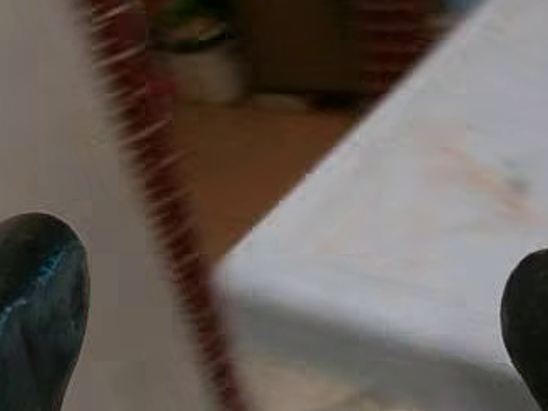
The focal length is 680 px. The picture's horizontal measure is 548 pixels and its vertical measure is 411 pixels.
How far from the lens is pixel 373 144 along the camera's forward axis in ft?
1.324

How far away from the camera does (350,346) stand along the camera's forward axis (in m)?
0.301

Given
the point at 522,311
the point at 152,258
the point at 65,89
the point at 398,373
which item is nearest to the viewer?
the point at 522,311

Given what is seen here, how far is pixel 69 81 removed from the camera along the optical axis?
2.669ft

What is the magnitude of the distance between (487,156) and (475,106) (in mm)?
61

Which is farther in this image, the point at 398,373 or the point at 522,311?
the point at 398,373

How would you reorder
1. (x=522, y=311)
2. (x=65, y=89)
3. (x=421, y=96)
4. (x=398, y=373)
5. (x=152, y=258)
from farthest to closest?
(x=152, y=258)
(x=65, y=89)
(x=421, y=96)
(x=398, y=373)
(x=522, y=311)

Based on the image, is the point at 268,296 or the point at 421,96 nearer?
the point at 268,296

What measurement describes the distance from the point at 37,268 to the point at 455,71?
0.419 metres

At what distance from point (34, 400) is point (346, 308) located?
22.7cm

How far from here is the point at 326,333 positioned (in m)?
0.306

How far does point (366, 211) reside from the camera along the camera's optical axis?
34.8cm

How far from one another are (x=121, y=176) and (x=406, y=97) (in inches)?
20.48

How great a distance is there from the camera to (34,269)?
0.082 meters

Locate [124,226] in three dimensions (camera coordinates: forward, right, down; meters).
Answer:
(0.890, -0.197, 0.028)

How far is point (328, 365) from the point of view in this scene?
12.40 inches

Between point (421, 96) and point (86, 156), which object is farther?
point (86, 156)

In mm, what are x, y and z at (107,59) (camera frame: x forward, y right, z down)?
(825, -202, -177)

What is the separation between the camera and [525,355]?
3.87 inches

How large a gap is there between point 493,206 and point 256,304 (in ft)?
0.402

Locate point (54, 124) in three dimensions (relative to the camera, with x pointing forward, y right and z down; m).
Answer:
(0.802, -0.260, -0.096)

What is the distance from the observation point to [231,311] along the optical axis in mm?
342

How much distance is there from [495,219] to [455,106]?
12.4 cm
